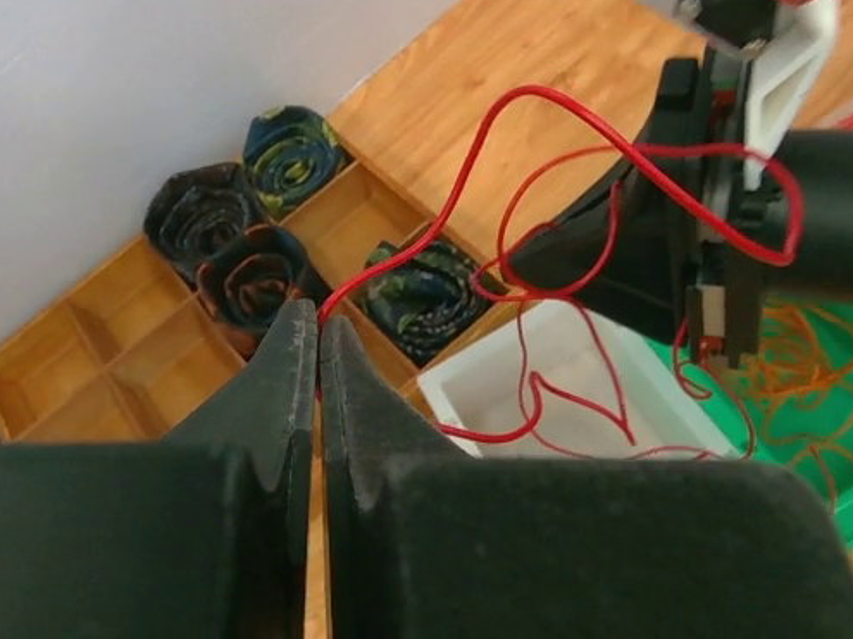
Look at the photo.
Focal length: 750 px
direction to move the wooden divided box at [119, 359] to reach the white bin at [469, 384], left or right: right
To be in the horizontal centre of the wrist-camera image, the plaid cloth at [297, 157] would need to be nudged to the right.
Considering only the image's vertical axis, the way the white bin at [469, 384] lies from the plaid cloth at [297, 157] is down.
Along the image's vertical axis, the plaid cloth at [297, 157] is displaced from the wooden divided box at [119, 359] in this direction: up.
